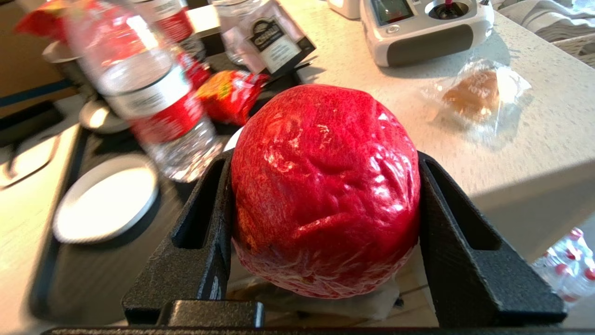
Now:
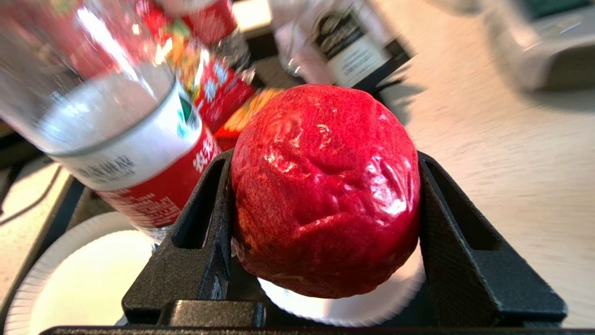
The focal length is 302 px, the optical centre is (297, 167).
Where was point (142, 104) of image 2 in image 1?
[154, 72]
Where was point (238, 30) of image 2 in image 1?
[195, 33]
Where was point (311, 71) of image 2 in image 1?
[250, 60]
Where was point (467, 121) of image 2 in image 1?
[350, 87]
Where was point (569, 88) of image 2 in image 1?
[405, 64]
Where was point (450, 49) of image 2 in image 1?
[344, 43]
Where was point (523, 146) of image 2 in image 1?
[378, 98]
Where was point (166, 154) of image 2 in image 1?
[170, 100]
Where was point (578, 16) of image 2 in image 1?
[403, 22]
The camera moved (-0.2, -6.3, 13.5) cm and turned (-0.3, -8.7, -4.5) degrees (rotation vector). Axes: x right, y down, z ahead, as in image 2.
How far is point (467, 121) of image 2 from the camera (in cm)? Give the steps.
In image 1: (350, 87)
Lens distortion: small
Without the rotation = (350, 87) rotated by (0.3, 8.7, 4.5) degrees = (406, 88)
Shift in x = 406 - 467 = -61 px
Pixels from centre = 406 - 297 = 109 px
Depth = (focal length * move right - pixels from centre * move ahead) / shift = (302 * (-0.2) - 109 * 13.5) / (-61) = (-60.4 - 1471.5) / (-61) = -1531.9 / (-61) = 25.1 cm
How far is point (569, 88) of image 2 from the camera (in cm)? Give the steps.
In image 1: (405, 64)
Lens distortion: small
Without the rotation = (405, 64) rotated by (0.3, 8.7, 4.5) degrees = (469, 66)
Shift in x = 469 - 569 = -100 px
Pixels from centre = 469 - 297 = 172 px
Depth = (focal length * move right - pixels from centre * move ahead) / shift = (302 * (-0.2) - 172 * 13.5) / (-100) = (-60.4 - 2322) / (-100) = -2382.4 / (-100) = 23.8 cm
